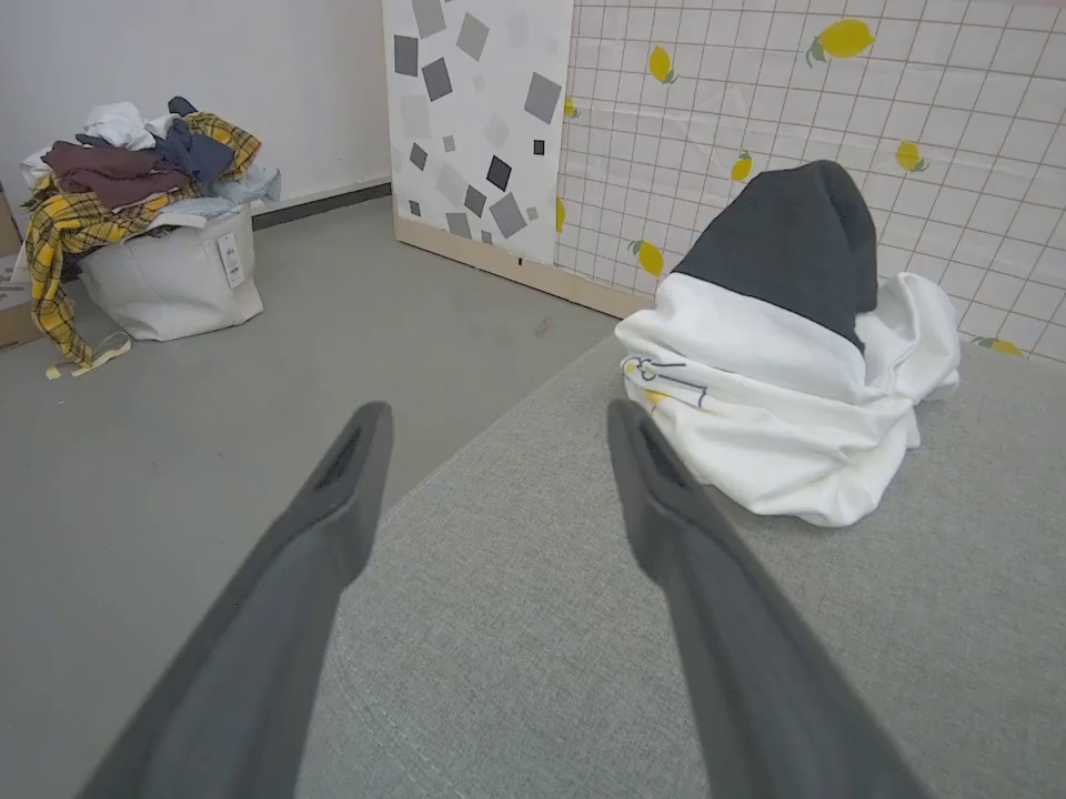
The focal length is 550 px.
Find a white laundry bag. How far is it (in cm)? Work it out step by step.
Pixel: (166, 281)
Opposite edges: (100, 306), (253, 260)
Apparent size = sqrt((253 - 100)**2 + (306 - 260)**2) = 160 px
Physical size ~ 33.8 cm
Distance = focal length * physical size / apparent size = 550 * 33.8 / 160 = 116.2 cm
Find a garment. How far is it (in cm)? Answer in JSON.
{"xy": [783, 251], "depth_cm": 31.1}
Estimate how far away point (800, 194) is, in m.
0.32
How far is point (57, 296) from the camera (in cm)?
106.6
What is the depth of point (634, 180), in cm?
109.0
